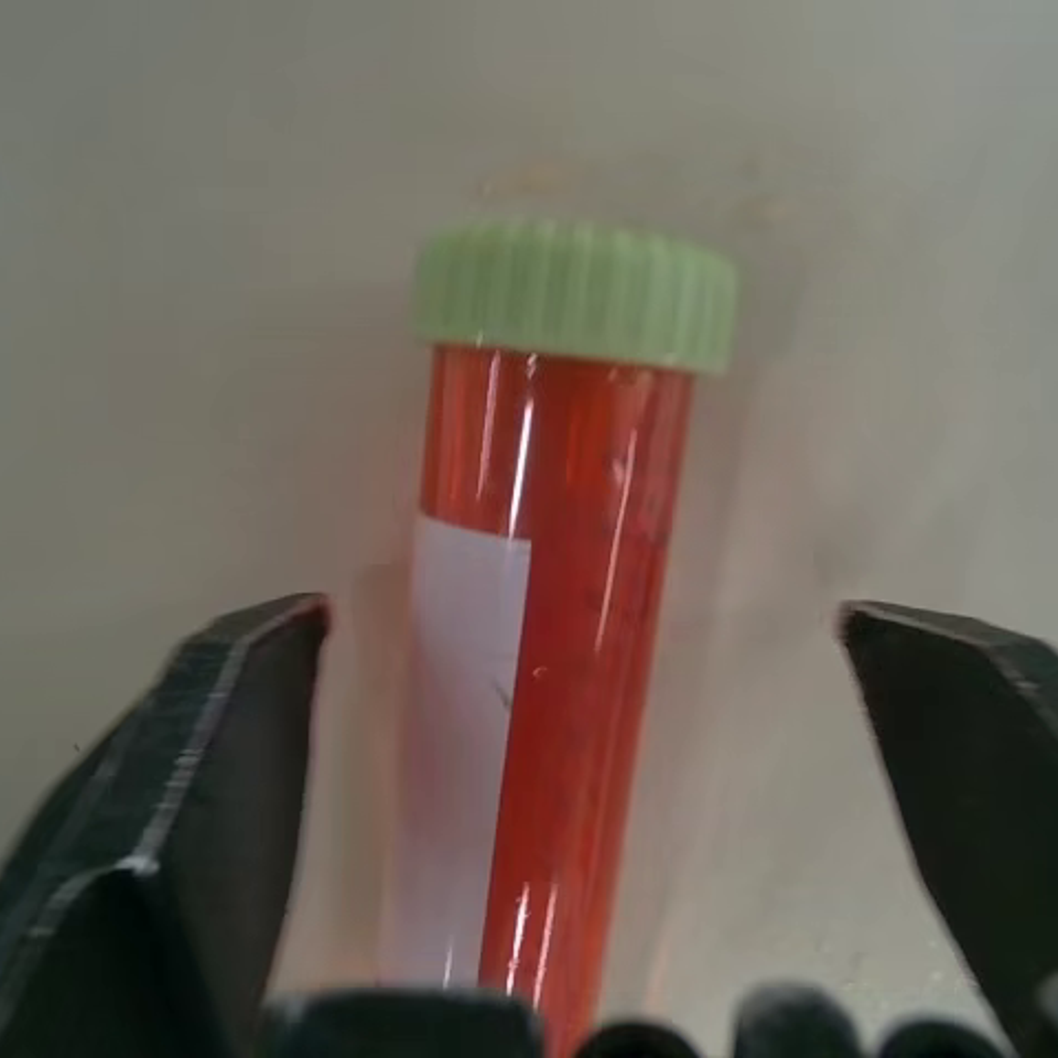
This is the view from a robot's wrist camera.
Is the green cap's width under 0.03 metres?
Yes
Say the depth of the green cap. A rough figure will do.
0.09 metres
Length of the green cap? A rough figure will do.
0.04 metres
